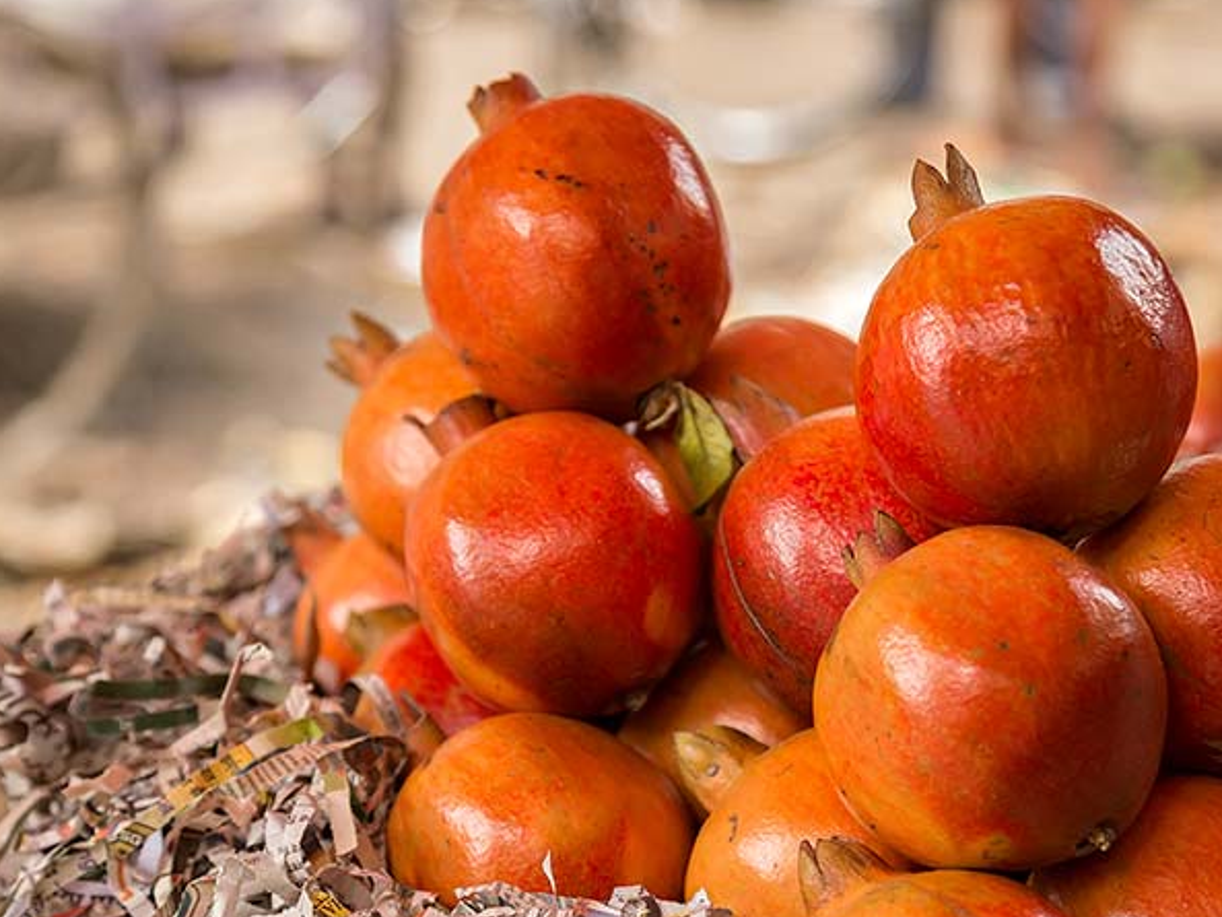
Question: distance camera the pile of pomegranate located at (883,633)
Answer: 70.6 cm from the camera.

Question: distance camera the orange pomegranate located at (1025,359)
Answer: 71.6 cm from the camera.

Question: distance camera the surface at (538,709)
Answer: 81.9 cm from the camera.

